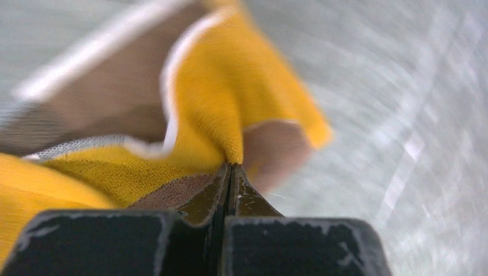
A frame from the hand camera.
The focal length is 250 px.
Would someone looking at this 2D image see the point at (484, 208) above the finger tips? No.
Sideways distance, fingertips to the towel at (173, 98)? Approximately 3.4 centimeters to the left.
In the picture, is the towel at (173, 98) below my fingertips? No.
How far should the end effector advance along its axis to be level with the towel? Still 2.6 centimeters.
